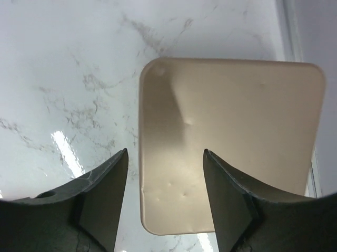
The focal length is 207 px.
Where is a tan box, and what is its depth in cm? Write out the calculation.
Pixel: (242, 121)
Edges: (138, 145), (313, 148)
Span in the image = √((313 - 138)² + (148 - 145)²) = 175 px
Physical span ≈ 18.1 cm
Distance from the camera = focal length × physical span / span in the image = 207 × 18.1 / 175 = 21.4 cm
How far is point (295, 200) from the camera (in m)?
0.062
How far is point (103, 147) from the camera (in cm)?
25.4
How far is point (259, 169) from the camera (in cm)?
21.0
